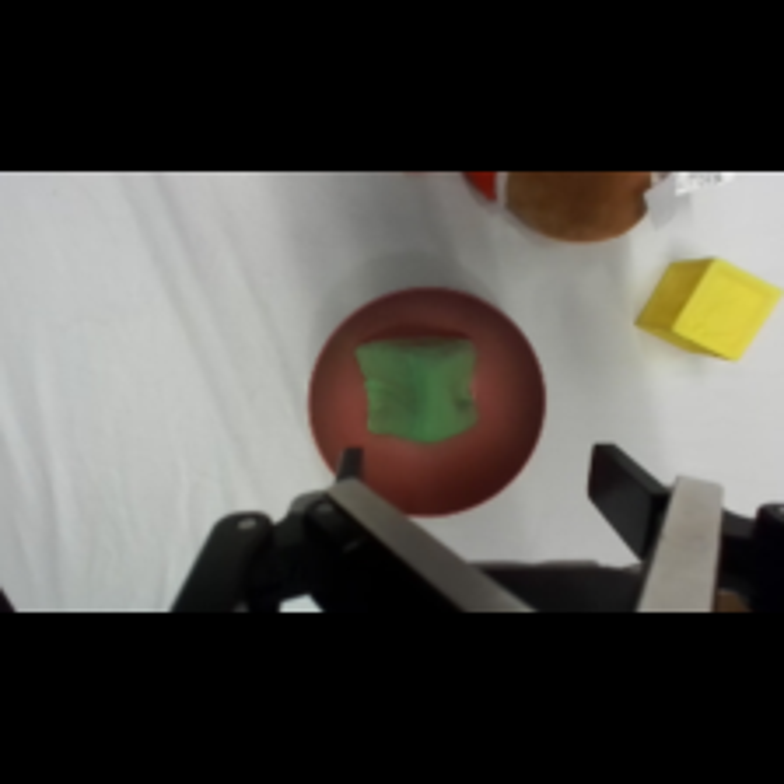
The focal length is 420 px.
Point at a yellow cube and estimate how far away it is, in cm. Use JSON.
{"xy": [708, 306], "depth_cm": 29.5}
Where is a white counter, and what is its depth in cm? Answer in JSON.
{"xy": [159, 351], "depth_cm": 36.4}
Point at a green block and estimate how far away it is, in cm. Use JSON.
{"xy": [418, 386], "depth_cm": 33.7}
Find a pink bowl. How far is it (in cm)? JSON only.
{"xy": [509, 446], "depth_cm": 34.0}
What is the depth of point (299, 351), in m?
0.36
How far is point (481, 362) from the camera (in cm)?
34.9
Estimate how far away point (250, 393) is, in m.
0.37
